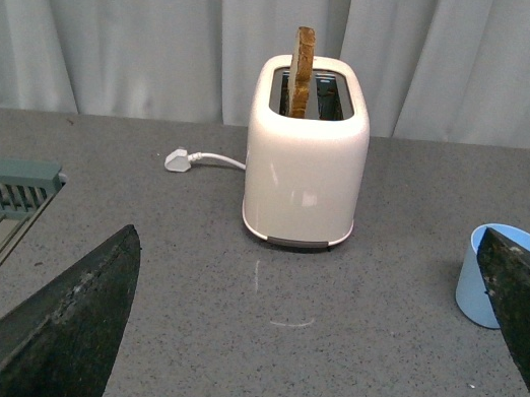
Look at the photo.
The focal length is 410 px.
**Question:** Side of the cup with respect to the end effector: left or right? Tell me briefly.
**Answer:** Right, no doubt.

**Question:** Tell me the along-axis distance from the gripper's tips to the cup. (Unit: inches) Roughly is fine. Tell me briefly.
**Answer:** The cup is 8 inches ahead.

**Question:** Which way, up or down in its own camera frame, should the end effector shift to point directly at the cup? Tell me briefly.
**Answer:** Needs to go down.

